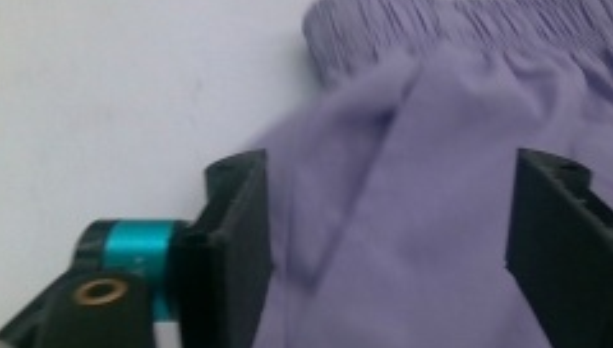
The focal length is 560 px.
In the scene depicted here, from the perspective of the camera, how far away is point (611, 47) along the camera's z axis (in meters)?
0.23

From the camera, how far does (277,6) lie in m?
0.24

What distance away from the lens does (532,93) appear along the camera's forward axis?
8.12 inches

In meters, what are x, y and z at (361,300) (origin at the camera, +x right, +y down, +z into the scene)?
(0.015, 0.035, 0.150)

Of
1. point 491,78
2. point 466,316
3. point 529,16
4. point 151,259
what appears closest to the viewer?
point 151,259

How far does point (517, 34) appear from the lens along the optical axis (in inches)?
8.86

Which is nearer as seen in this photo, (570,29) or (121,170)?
(121,170)

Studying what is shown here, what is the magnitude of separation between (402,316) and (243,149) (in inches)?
3.08

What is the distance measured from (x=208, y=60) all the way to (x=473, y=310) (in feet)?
0.43

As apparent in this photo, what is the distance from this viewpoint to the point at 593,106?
0.701 ft

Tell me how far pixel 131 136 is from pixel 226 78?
4.2cm

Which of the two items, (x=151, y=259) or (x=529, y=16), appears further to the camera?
(x=529, y=16)

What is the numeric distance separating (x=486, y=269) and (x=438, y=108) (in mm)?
58

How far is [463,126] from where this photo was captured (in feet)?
0.62

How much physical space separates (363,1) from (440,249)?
99mm

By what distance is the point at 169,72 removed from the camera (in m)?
0.21

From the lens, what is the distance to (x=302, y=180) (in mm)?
174

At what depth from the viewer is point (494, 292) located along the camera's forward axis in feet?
0.52

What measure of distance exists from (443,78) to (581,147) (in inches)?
2.31

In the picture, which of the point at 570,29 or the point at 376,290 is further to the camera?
the point at 570,29

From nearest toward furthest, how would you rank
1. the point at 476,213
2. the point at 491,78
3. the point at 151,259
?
the point at 151,259 < the point at 476,213 < the point at 491,78

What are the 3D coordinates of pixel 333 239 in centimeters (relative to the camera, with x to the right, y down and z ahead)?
(0.8, 2.0, 16.5)

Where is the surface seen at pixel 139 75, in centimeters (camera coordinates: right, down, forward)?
(-6.0, -3.5, 20.5)
